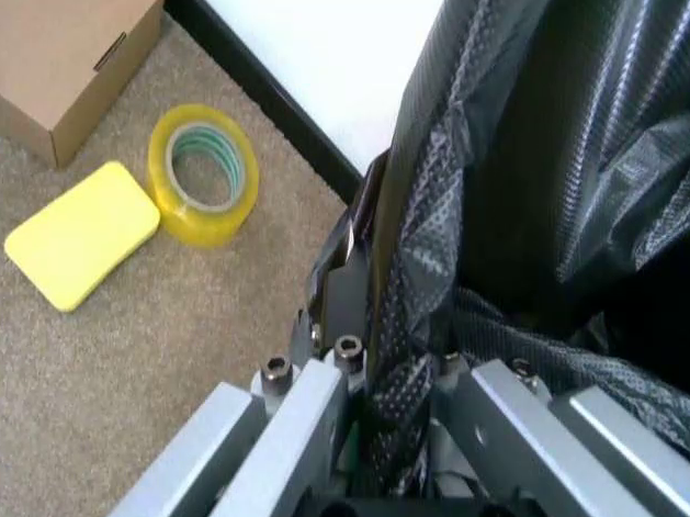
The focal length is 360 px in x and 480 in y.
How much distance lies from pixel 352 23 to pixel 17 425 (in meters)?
0.416

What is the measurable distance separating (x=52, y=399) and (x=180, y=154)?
0.223 meters

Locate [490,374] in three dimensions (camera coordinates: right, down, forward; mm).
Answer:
(34, 20, 81)

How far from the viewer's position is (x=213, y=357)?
0.386m

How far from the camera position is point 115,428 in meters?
0.322

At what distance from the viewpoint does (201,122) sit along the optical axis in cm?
40.9

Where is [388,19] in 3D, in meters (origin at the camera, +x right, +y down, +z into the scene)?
(0.045, -0.186, 0.367)

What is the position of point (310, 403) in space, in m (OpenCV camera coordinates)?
(-0.007, 0.024, 0.077)

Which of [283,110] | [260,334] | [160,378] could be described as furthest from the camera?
[283,110]

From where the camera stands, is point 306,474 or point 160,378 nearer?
point 306,474

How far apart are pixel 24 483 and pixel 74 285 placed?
12.3 centimetres

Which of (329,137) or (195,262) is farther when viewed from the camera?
(329,137)

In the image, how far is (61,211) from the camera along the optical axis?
0.322 m

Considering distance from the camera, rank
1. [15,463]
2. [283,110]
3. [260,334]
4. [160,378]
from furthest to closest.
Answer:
[283,110]
[260,334]
[160,378]
[15,463]

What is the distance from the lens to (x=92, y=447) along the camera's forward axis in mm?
309

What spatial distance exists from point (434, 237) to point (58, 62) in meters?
0.401

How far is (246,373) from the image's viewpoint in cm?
40.0

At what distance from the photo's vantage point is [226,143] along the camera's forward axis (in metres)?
0.423

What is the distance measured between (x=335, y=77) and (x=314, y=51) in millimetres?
33

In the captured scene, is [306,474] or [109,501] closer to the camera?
[306,474]

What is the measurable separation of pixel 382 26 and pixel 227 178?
22.5 cm

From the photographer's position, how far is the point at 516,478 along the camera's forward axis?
0.230 ft

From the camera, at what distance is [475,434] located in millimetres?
82
